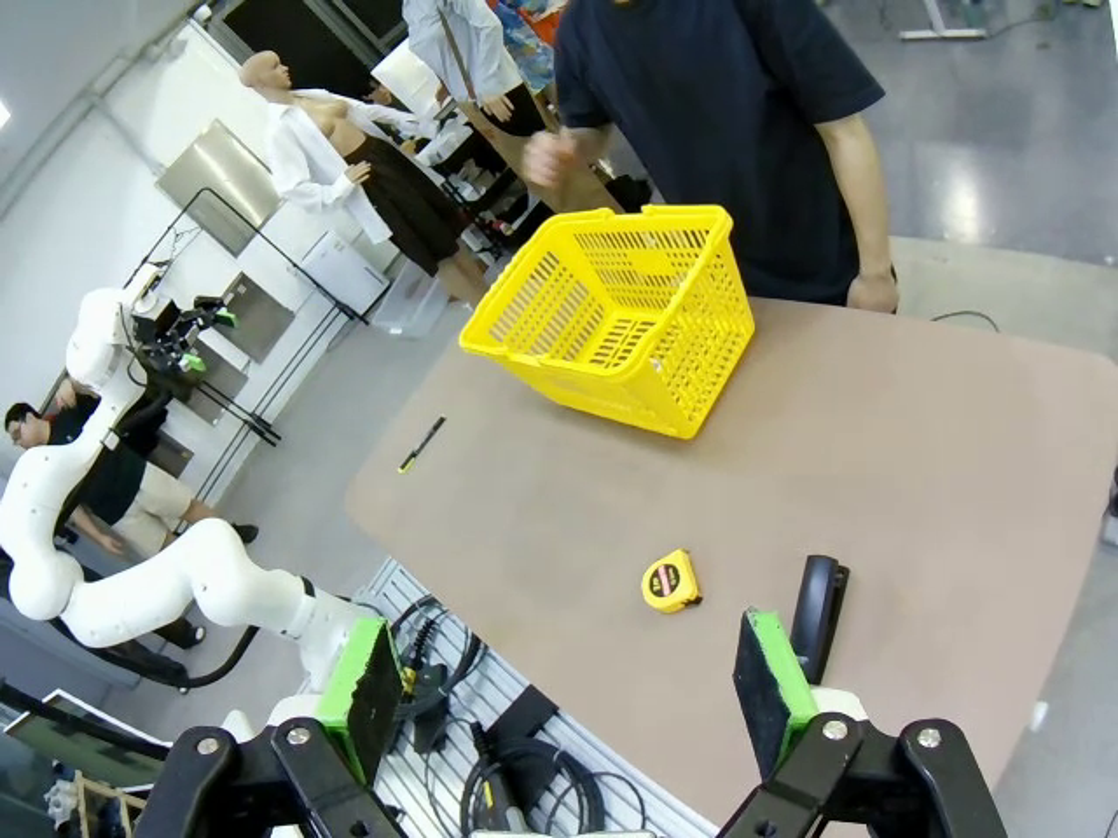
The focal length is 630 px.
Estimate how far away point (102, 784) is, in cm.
187.8
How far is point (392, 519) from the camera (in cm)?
109.1
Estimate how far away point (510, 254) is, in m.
3.413
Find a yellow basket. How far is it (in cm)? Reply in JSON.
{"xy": [619, 313], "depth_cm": 99.6}
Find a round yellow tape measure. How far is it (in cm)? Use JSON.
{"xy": [669, 585], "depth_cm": 66.2}
